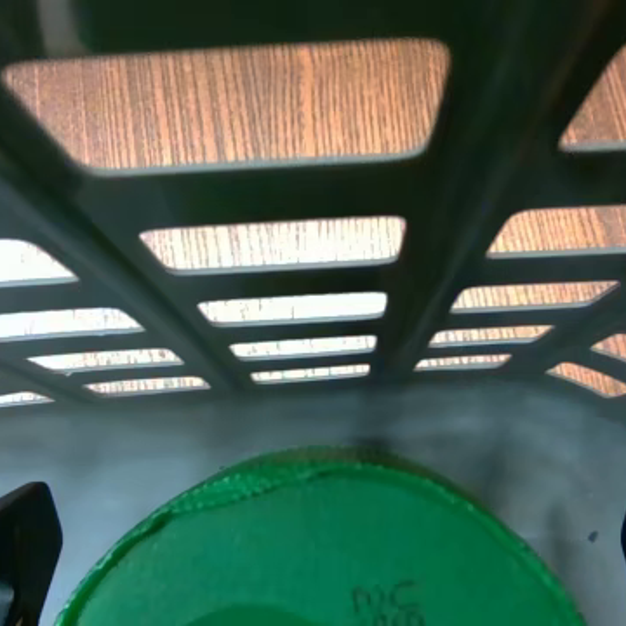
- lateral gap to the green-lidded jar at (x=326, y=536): left 1 millimetre
